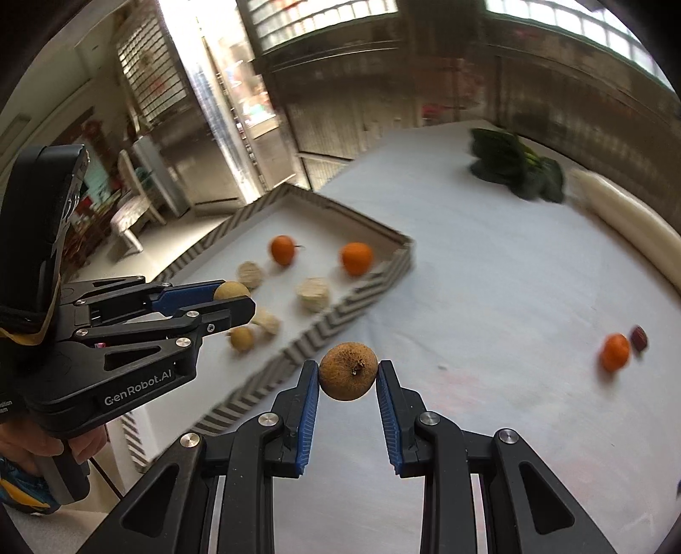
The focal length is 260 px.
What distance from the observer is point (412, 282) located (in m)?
0.24

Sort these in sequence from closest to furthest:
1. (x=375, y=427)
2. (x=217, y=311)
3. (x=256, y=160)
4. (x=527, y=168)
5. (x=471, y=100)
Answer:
(x=217, y=311) → (x=375, y=427) → (x=527, y=168) → (x=471, y=100) → (x=256, y=160)

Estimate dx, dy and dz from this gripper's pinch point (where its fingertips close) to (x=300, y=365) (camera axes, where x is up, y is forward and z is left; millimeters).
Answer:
(-16, 81, 36)

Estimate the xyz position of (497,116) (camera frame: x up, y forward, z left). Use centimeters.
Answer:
(40.1, 38.8, -33.5)

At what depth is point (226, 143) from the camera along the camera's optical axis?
4.727ft

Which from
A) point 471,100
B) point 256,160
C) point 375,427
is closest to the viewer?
point 375,427

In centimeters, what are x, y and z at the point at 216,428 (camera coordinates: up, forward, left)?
(-10.1, 17.5, 10.1)

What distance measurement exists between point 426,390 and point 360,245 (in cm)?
14.2

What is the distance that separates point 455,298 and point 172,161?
2.47 m

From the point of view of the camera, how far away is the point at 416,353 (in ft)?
0.65

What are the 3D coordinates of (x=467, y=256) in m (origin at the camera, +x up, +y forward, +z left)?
(0.046, 0.244, -0.127)

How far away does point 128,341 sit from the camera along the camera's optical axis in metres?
0.09

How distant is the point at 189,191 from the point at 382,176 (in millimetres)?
2339

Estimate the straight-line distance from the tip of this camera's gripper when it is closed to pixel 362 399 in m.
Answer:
0.07

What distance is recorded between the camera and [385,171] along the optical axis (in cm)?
37.5

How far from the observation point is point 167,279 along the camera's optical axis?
29.6 cm

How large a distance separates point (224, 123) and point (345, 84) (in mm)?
1229

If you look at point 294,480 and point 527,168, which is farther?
point 527,168

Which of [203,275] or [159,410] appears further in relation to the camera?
[203,275]

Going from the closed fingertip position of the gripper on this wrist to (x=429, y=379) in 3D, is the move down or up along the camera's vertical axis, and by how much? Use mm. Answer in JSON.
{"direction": "down", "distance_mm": 21}

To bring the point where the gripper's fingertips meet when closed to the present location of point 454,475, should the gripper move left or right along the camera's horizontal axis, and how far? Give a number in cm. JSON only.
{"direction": "right", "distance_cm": 2.7}

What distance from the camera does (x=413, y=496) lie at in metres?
0.14

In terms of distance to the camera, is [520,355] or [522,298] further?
[522,298]

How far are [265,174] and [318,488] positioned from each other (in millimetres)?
2085

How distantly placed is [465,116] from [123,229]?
2.81 m

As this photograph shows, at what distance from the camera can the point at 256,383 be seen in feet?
0.60

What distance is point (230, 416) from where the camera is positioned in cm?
18.1
